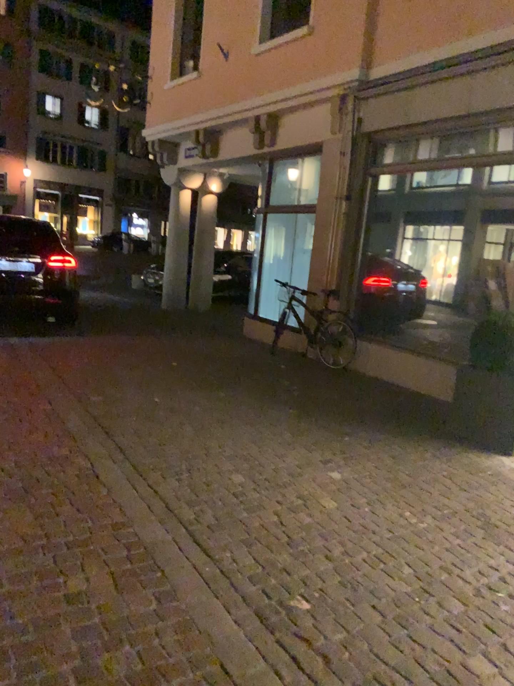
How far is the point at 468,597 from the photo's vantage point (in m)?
2.48

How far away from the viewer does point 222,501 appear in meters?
3.25

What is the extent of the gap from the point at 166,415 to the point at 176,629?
8.70ft

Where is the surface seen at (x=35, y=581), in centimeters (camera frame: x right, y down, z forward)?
(-91, 101, 233)

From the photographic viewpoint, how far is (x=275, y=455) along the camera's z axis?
399cm

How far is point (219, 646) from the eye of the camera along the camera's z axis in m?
2.07

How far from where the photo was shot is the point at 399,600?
7.95 ft

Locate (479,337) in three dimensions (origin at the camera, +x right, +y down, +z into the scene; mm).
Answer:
(1804, 18, 4570)

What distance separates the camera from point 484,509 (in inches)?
132

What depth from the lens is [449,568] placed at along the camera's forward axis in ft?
8.85

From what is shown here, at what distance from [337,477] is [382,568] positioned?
40.9 inches

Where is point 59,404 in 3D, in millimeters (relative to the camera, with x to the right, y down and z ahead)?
(-1664, 583, 4773)

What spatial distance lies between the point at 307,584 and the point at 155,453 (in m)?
1.70

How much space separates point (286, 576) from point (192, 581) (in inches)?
16.7

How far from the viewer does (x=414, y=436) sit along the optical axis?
458 centimetres

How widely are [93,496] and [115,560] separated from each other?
0.68 metres

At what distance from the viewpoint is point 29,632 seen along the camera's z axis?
203 centimetres
